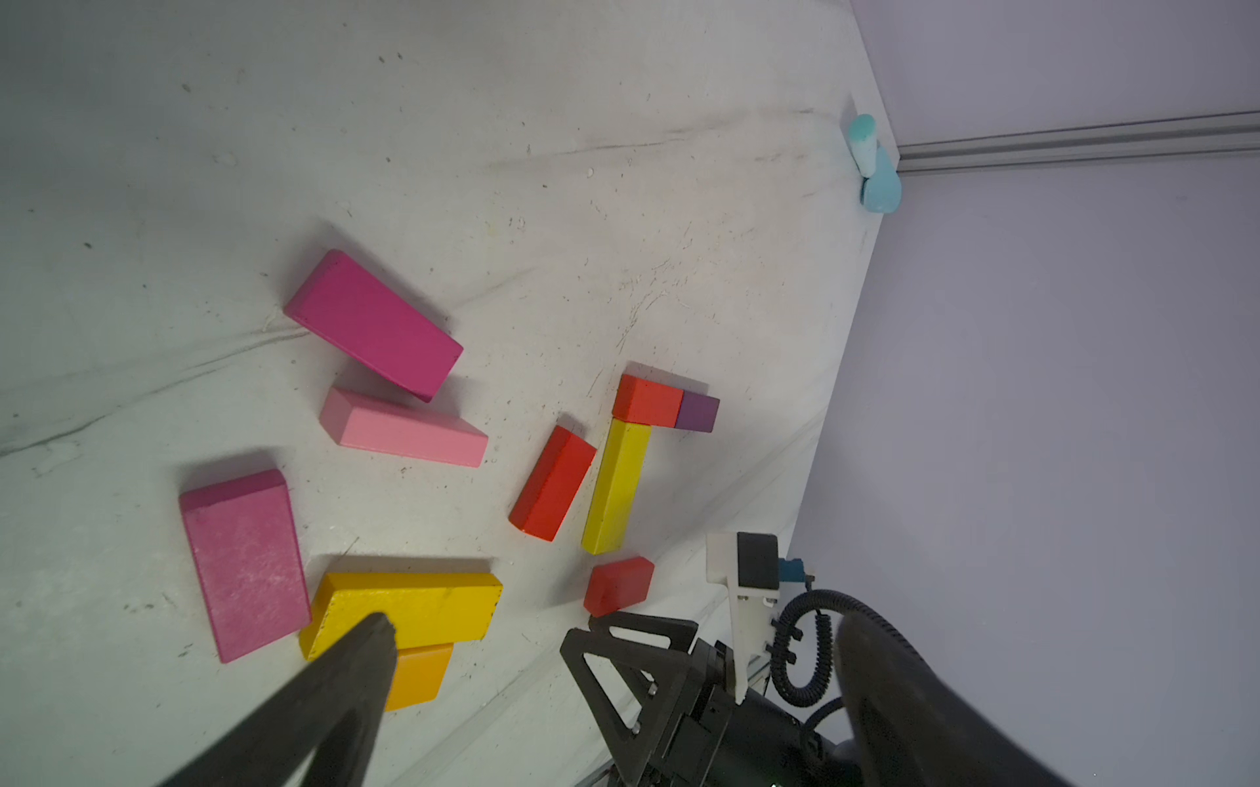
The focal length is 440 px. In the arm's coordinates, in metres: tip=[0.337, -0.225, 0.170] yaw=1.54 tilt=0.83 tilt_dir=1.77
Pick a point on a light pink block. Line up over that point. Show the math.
Light pink block: pixel (369, 424)
Spot straight below the gripper: (395, 458)
Offset right in the image ≈ -0.006 m
Offset up in the image ≈ 0.016 m
Image right, in the arm's axes = (cos(yaw), sin(yaw)) = (cos(1.54), sin(1.54)) = (0.031, 1.000)
Image up, in the arm's axes = (-sin(yaw), cos(yaw)) = (-1.000, 0.031)
Move = offset right × image right + offset up × image up = -0.006 × (0.031, 1.000) + 0.016 × (-1.000, 0.031) = (-0.016, -0.006) m
Goal = tip + move = (0.337, -0.225) + (-0.016, -0.006) = (0.321, -0.231) m
Distance to move = √((-0.016)² + (-0.006)²) = 0.017 m
Lined up already (within 0.02 m)? 0.017 < 0.02, so yes
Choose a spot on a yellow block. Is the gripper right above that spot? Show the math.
Yellow block: pixel (627, 435)
Spot straight below the gripper: (395, 458)
Offset right in the image ≈ 0.153 m
Offset up in the image ≈ -0.042 m (measured in the arm's xy plane; from this camera angle, the point appears above the landing spot)
Image right, in the arm's axes = (cos(yaw), sin(yaw)) = (cos(1.54), sin(1.54)) = (0.031, 1.000)
Image up, in the arm's axes = (-sin(yaw), cos(yaw)) = (-1.000, 0.031)
Move = offset right × image right + offset up × image up = 0.153 × (0.031, 1.000) + (-0.042) × (-1.000, 0.031) = (0.047, 0.152) m
Goal = tip + move = (0.337, -0.225) + (0.047, 0.152) = (0.384, -0.073) m
Distance to move = √(0.047² + 0.152²) = 0.159 m
Lined up (within 0.02 m)? 0.159 ≥ 0.02, so no
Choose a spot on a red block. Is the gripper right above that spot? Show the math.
Red block: pixel (548, 493)
Spot straight below the gripper: (395, 458)
Offset right in the image ≈ 0.085 m
Offset up in the image ≈ -0.055 m
Image right, in the arm's axes = (cos(yaw), sin(yaw)) = (cos(1.54), sin(1.54)) = (0.031, 1.000)
Image up, in the arm's axes = (-sin(yaw), cos(yaw)) = (-1.000, 0.031)
Move = offset right × image right + offset up × image up = 0.085 × (0.031, 1.000) + (-0.055) × (-1.000, 0.031) = (0.058, 0.083) m
Goal = tip + move = (0.337, -0.225) + (0.058, 0.083) = (0.395, -0.142) m
Distance to move = √(0.058² + 0.083²) = 0.101 m
Lined up (within 0.02 m)? 0.101 ≥ 0.02, so no
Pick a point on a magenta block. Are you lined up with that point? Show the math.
Magenta block: pixel (238, 515)
Spot straight below the gripper: (395, 458)
Offset right in the image ≈ -0.048 m
Offset up in the image ≈ -0.008 m
Image right, in the arm's axes = (cos(yaw), sin(yaw)) = (cos(1.54), sin(1.54)) = (0.031, 1.000)
Image up, in the arm's axes = (-sin(yaw), cos(yaw)) = (-1.000, 0.031)
Move = offset right × image right + offset up × image up = -0.048 × (0.031, 1.000) + (-0.008) × (-1.000, 0.031) = (0.007, -0.048) m
Goal = tip + move = (0.337, -0.225) + (0.007, -0.048) = (0.344, -0.273) m
Distance to move = √(0.007² + (-0.048)²) = 0.049 m
Lined up (within 0.02 m)? 0.049 ≥ 0.02, so no
